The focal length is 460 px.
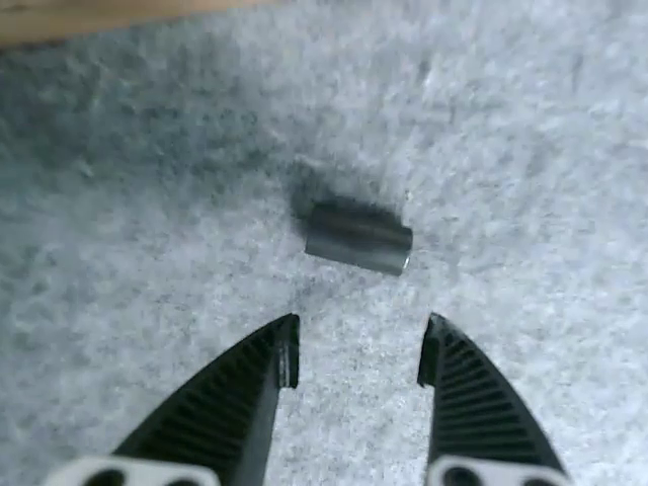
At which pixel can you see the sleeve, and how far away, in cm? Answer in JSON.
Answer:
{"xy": [359, 238], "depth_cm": 15.1}

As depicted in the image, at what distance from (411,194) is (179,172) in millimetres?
81

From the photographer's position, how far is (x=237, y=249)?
16.6 centimetres

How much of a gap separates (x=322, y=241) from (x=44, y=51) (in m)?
0.110

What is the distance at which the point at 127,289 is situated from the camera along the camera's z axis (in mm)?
170

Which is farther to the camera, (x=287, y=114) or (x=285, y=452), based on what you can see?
(x=285, y=452)

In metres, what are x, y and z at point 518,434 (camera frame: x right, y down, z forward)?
(0.034, 0.036, 0.085)

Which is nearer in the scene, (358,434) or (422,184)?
(422,184)

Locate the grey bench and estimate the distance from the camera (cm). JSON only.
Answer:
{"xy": [527, 122], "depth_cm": 15.5}

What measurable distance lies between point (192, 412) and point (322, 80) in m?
0.110

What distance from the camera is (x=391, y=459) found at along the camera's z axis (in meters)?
0.190

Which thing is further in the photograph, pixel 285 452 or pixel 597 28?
pixel 285 452

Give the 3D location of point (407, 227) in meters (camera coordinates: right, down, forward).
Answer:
(0.026, -0.006, 0.163)

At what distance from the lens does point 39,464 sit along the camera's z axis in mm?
191

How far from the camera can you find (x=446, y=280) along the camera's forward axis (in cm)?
16.9

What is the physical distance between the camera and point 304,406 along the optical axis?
7.23 inches

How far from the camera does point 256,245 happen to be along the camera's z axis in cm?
16.6

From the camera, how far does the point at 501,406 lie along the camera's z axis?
9.2cm

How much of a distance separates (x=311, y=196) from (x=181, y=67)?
6.0 centimetres
